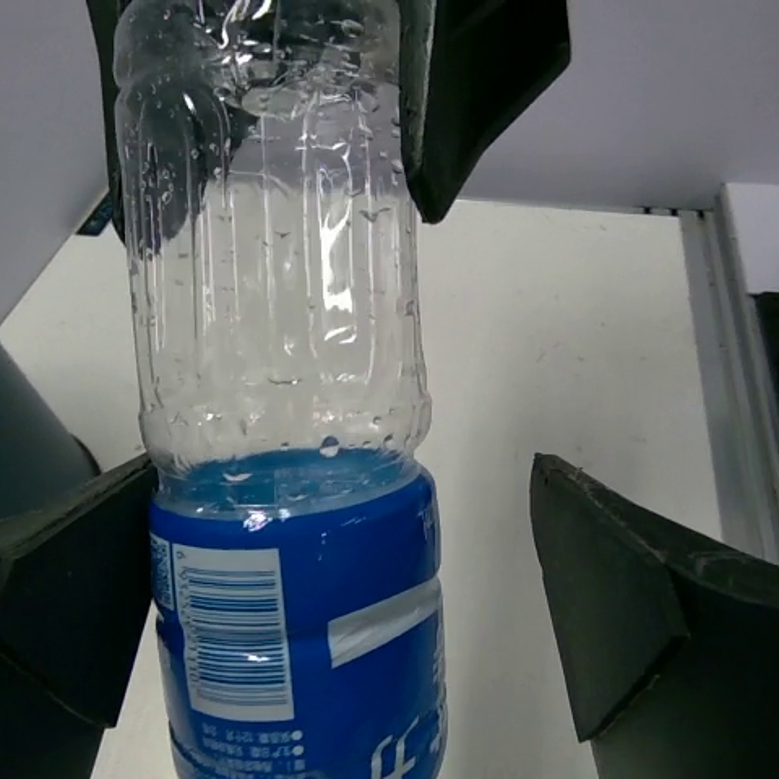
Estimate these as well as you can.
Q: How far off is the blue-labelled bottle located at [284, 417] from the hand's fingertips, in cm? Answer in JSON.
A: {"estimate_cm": 4}
